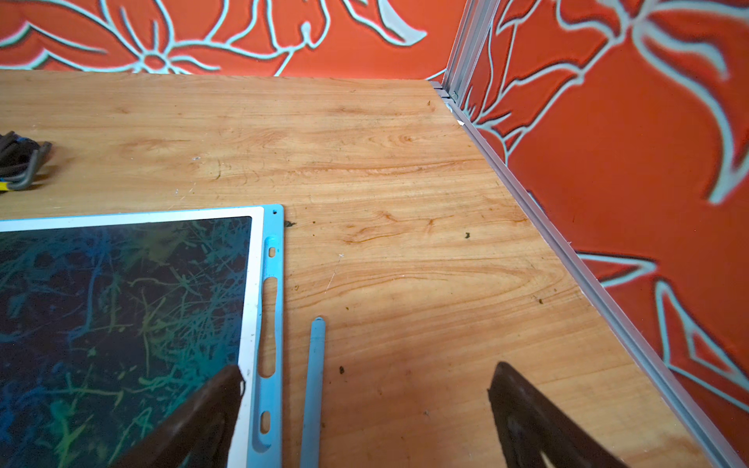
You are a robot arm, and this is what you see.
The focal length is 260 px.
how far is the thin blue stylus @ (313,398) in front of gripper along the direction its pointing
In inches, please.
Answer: approx. 1.1 in
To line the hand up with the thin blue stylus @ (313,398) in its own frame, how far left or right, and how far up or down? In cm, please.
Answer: 3.1 cm to the left, then 5.5 cm down
